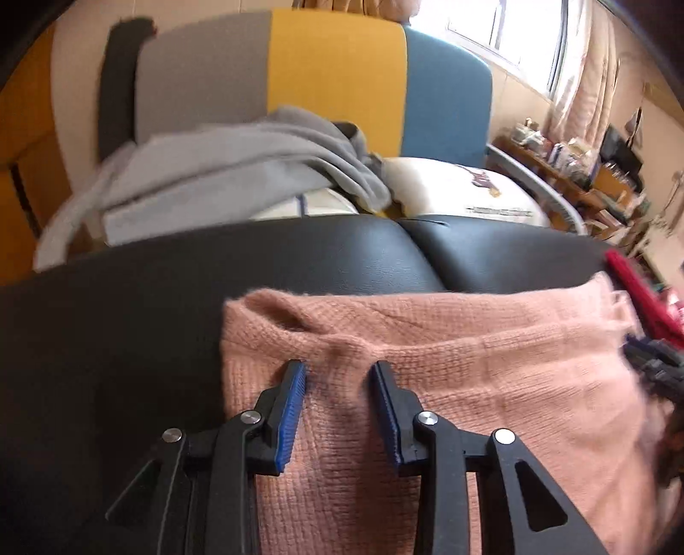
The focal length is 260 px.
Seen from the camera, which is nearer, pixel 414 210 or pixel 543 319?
pixel 543 319

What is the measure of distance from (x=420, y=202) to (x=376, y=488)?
54.7 cm

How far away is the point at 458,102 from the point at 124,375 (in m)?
0.966

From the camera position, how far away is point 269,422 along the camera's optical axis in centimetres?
7.6

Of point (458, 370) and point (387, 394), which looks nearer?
point (387, 394)

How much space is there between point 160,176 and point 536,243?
0.608 metres

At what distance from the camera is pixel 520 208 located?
543 mm

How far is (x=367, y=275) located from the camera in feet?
0.631

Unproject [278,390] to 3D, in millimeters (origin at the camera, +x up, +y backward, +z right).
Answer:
(-35, -95, -22)

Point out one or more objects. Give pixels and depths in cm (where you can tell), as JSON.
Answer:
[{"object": "white cushion", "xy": [461, 188], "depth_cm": 52.5}, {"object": "pink knit sweater", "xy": [470, 363], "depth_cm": 11.6}, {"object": "red garment", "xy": [628, 281]}, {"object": "cluttered wooden shelf", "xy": [590, 170]}, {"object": "grey hoodie", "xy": [239, 162], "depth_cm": 39.2}]

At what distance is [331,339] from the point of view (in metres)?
0.122

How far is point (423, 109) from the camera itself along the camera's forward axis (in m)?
0.592

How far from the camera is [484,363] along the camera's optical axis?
116 millimetres

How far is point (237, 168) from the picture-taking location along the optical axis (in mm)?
383

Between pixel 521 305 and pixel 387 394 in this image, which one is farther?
pixel 521 305

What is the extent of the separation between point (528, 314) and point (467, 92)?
852 mm

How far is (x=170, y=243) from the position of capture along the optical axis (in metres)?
0.196

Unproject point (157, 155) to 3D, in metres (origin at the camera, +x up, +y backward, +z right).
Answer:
(0.284, -0.377, -0.353)
